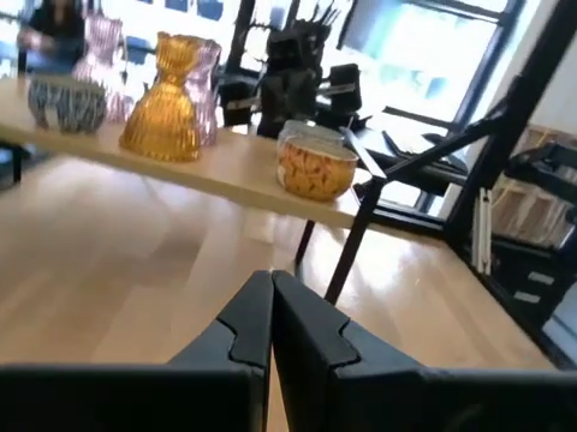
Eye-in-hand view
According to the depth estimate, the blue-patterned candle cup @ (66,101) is 30 cm from the camera.
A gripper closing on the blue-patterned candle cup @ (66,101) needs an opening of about 6 cm.
